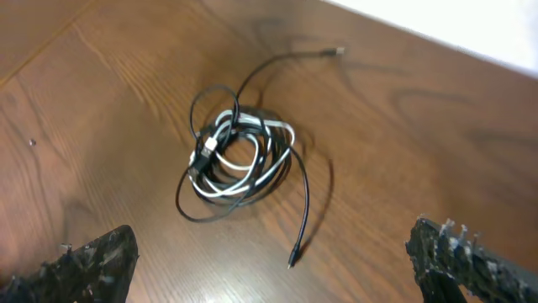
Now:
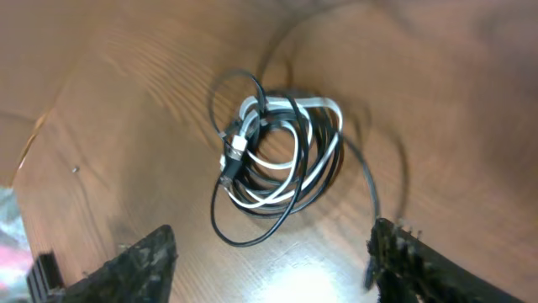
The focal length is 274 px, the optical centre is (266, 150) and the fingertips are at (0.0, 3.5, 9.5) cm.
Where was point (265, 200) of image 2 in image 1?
[222, 192]
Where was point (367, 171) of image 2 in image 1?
[306, 179]
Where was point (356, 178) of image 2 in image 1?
[296, 183]
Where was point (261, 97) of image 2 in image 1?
[236, 111]
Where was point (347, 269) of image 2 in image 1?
[279, 251]
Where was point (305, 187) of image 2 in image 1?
[256, 186]
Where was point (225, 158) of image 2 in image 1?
[195, 154]
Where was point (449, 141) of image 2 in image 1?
[363, 168]
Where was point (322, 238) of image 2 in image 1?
[263, 227]
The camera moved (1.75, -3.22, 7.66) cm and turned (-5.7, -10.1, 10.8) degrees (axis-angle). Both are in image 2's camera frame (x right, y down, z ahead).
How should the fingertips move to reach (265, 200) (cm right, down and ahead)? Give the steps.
In image 1: (222, 192)
Lens distortion: small
Without the rotation = (222, 192) rotated by (5.7, 10.1, -10.8) degrees = (277, 167)
Shift in y = 167 - 200 = -33 px
Pixels from centre = 167 - 150 = 17 px
Depth = (focal length * move down - pixels from centre * move ahead) / shift = (274 * (-3.22) - 17 * 7.66) / (-33) = (-882.28 - 130.22) / (-33) = -1012.5 / (-33) = 30.7 cm
Right of the camera = (x - centre x) * depth / focal length = (265 - 266) * 30.7 / 274 = -0.1 cm
Down from the camera = (y - centre y) * depth / focal length = (200 - 150) * 30.7 / 274 = 5.6 cm
Offset = (right, down, depth) - fingertips = (-0.1, 5.6, 30.7) - (0.0, 3.5, 9.5) = (-0.1, 2.1, 21.2) cm
Between the fingers? no
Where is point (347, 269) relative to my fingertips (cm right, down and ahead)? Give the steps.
In image 1: (279, 251)
Lens distortion: small
Without the rotation = (279, 251) rotated by (5.7, 10.1, -10.8) degrees = (343, 215)
Shift in y = 215 - 269 = -54 px
Pixels from centre = 215 - 150 = 65 px
Depth = (focal length * move down - pixels from centre * move ahead) / shift = (274 * (-3.22) - 65 * 7.66) / (-54) = (-882.28 - 497.9) / (-54) = -1380.18 / (-54) = 25.6 cm
Right of the camera = (x - centre x) * depth / focal length = (347 - 266) * 25.6 / 274 = 7.6 cm
Down from the camera = (y - centre y) * depth / focal length = (269 - 150) * 25.6 / 274 = 11.1 cm
Offset = (right, down, depth) - fingertips = (7.6, 11.1, 25.6) - (0.0, 3.5, 9.5) = (7.6, 7.6, 16.1) cm
Between the fingers? no
